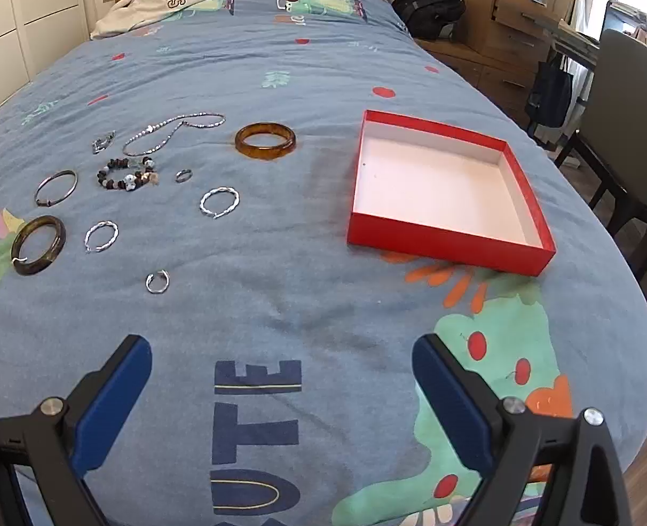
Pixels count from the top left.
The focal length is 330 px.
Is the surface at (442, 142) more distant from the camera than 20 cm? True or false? True.
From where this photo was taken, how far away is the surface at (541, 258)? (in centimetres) I'd estimate 26.0 cm.
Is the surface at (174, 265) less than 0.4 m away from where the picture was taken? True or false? True.
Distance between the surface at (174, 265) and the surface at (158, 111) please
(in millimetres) Somewhere around 317 mm.
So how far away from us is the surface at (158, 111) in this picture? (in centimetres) Somewhere near 42.4 cm.
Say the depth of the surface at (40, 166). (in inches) Maybe 13.0 in.
